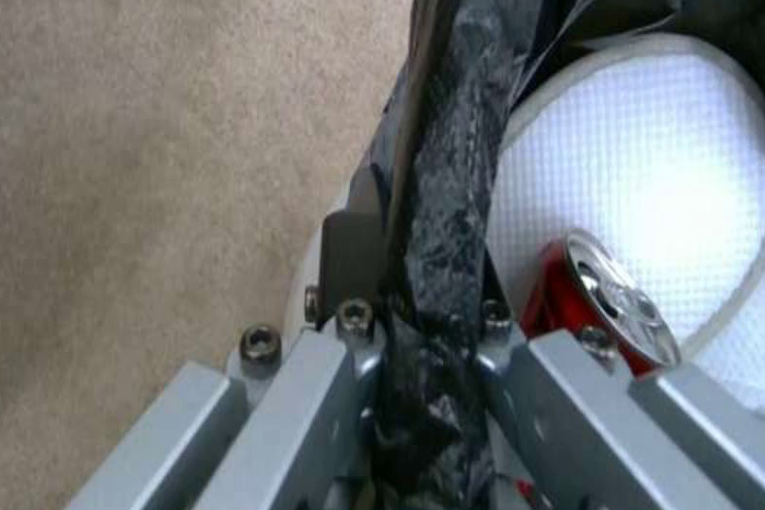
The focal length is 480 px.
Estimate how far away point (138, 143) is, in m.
0.40
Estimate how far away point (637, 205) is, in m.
0.20
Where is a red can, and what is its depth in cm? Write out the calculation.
Pixel: (584, 295)
Opposite edges: (539, 278), (664, 322)
Span in the image = √((664 − 539)² + (322 − 278)²) = 133 px
True span ≈ 4.8 cm
Depth = focal length × true span ÷ span in the image = 480 × 4.8 ÷ 133 = 17.3 cm
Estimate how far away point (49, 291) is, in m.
0.34
